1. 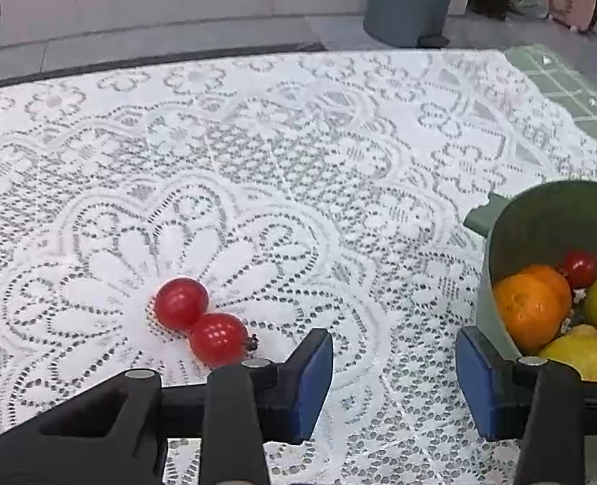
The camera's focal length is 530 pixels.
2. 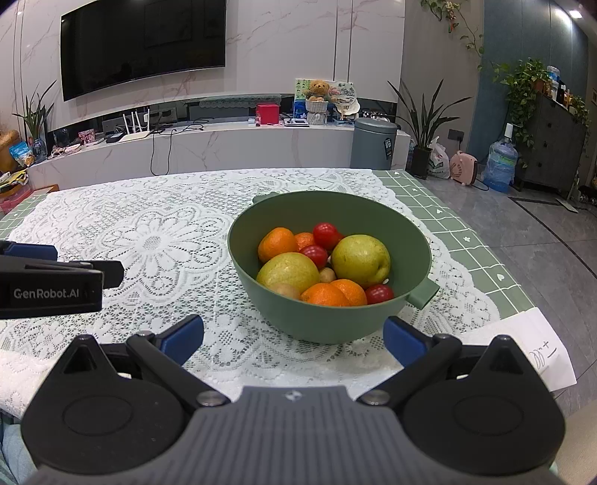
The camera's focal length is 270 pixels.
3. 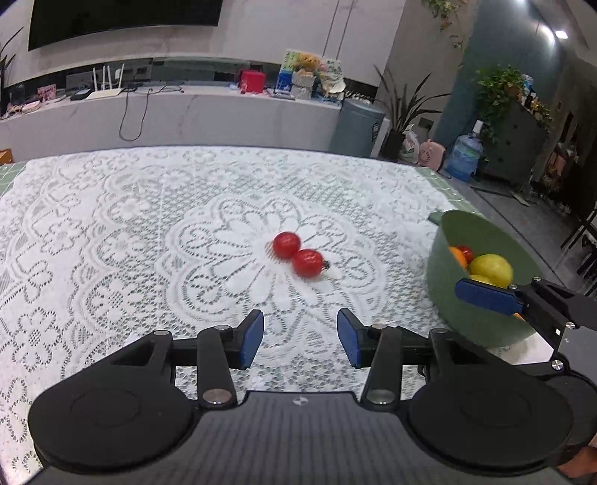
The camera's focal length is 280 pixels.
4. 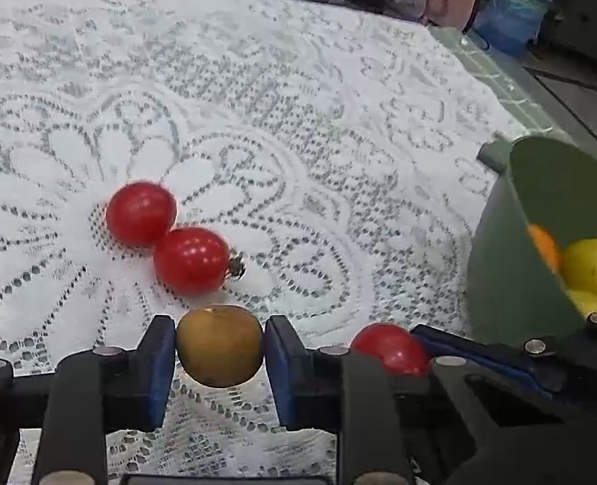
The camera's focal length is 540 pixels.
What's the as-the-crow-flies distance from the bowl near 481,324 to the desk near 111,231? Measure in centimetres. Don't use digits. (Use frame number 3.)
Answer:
Forty-two centimetres.
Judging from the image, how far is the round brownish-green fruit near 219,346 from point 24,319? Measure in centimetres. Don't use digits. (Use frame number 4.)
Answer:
Ten centimetres.
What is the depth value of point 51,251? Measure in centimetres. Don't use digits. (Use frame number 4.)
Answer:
Twenty-one centimetres.
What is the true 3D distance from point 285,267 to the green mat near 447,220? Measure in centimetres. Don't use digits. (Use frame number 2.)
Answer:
Thirty-eight centimetres.
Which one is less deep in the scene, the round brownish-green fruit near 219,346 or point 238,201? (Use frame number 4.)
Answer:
The round brownish-green fruit near 219,346.
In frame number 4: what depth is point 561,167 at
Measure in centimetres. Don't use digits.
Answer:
Thirty-two centimetres.
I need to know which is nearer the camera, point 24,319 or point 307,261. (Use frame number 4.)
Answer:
Point 24,319.
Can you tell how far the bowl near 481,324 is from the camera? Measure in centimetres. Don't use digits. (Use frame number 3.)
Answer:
Twenty-three centimetres.
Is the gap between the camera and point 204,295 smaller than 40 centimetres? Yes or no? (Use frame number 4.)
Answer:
Yes.
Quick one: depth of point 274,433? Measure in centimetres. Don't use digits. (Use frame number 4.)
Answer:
Twenty centimetres.
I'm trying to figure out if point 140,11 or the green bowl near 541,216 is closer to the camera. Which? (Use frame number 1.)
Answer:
The green bowl near 541,216.
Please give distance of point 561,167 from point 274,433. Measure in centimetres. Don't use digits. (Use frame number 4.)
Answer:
Twenty-five centimetres.
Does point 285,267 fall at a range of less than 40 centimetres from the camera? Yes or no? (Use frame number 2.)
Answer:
Yes.
